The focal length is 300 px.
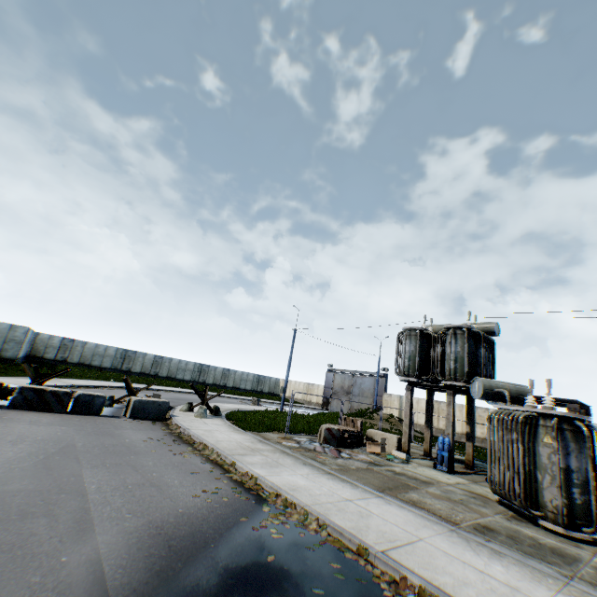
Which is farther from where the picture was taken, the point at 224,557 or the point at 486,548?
the point at 486,548

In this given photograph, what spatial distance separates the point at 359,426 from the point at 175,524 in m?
12.3

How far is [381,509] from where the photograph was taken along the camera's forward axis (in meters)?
7.00

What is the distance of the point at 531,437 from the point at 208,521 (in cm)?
896

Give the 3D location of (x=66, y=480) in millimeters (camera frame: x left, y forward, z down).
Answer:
(4711, 6066, 3706)

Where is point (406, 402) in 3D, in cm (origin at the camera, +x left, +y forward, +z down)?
(-566, 1568, 546)

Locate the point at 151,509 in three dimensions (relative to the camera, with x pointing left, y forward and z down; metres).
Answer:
(2.71, 5.50, 3.89)

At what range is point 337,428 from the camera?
1441 cm

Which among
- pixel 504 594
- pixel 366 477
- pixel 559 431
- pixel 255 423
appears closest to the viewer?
pixel 504 594

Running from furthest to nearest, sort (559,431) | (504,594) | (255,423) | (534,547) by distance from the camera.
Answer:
1. (255,423)
2. (559,431)
3. (534,547)
4. (504,594)

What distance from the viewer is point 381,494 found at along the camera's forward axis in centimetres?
815

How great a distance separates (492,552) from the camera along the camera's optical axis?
18.9ft

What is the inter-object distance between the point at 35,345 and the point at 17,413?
107 feet

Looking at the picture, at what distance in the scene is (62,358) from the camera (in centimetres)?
3684

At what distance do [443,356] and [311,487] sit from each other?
11.3 m

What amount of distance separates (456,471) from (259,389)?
43.5 metres

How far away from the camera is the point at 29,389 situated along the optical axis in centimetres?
1162

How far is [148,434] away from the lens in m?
11.1

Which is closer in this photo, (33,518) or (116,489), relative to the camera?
(33,518)

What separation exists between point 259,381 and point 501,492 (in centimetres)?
4757

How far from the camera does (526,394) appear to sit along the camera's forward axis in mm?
10734

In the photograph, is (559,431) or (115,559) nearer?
(115,559)

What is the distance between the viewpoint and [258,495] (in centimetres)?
708
